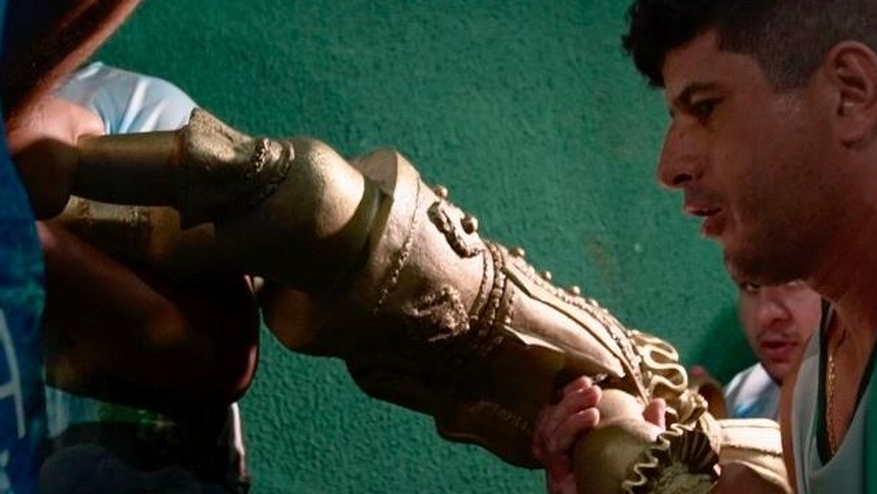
Give me the range from the camera to the golden statue figure.
Answer: 937 mm
